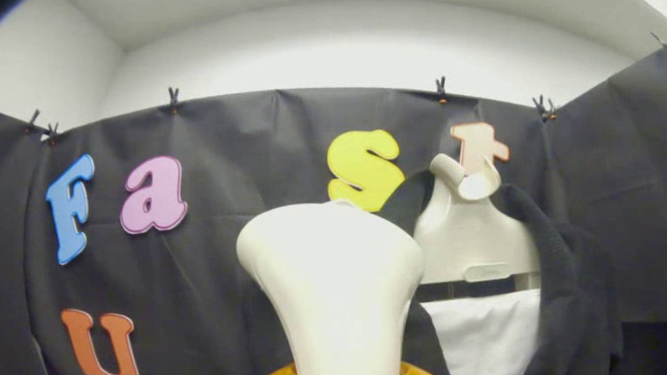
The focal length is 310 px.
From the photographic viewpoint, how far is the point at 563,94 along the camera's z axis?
2.820ft

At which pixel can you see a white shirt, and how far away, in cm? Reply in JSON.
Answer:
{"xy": [493, 350], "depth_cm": 17.8}

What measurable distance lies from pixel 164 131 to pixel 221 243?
400 millimetres

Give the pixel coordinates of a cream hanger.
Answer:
[468,228]

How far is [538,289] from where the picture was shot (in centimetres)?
20.6

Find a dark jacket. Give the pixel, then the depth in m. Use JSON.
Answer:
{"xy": [571, 322], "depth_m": 0.170}

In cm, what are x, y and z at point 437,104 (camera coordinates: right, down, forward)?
(28.4, -28.5, 81.3)

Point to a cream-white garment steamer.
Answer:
[338, 322]

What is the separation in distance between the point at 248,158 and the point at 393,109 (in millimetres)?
394

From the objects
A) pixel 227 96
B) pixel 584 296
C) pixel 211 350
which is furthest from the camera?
pixel 227 96

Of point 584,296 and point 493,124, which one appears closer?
point 584,296

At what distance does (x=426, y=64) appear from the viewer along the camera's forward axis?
866 millimetres

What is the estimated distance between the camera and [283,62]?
0.84 metres

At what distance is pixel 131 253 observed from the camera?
62.1cm

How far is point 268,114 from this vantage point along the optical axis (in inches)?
29.71

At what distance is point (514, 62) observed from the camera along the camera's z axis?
920mm

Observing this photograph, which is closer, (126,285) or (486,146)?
(126,285)

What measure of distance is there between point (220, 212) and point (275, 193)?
13.4 centimetres

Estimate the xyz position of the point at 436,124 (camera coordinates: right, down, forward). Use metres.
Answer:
(0.271, -0.207, 0.789)

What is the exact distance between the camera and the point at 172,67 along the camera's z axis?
2.718ft

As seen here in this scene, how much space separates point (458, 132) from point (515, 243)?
63.8cm
